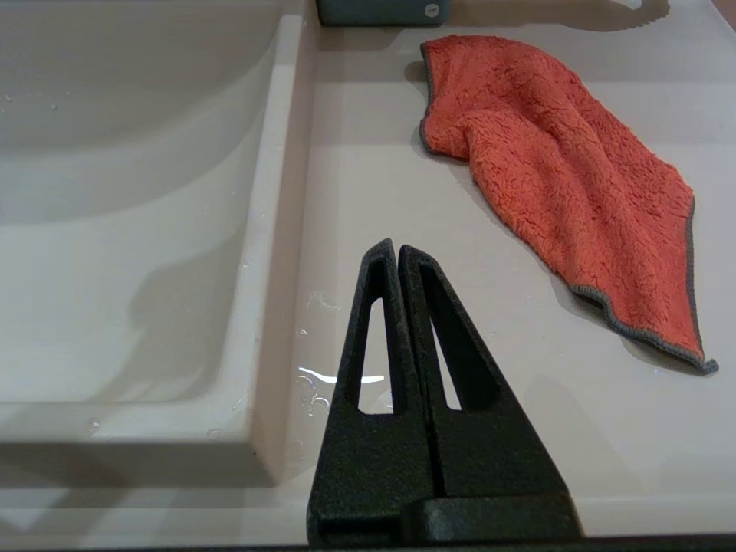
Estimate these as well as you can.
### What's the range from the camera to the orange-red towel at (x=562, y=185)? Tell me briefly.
From the lens, the orange-red towel at (x=562, y=185) is about 30.2 centimetres away.

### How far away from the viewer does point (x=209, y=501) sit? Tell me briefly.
Measured from the camera, point (x=209, y=501) is 22.2 centimetres away.

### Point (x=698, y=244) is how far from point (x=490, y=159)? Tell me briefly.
From point (x=490, y=159) to point (x=698, y=244) it is 13.1 centimetres.

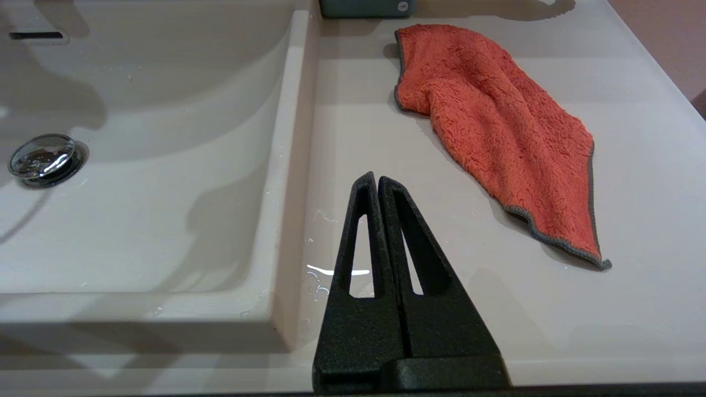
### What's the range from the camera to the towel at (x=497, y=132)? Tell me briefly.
From the lens, the towel at (x=497, y=132) is about 30.0 centimetres away.

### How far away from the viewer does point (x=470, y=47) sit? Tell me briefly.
Measured from the camera, point (x=470, y=47) is 33.6 centimetres away.

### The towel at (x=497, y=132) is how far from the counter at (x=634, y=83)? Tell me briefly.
From the counter at (x=634, y=83) to the towel at (x=497, y=132) it is 17.1 centimetres.

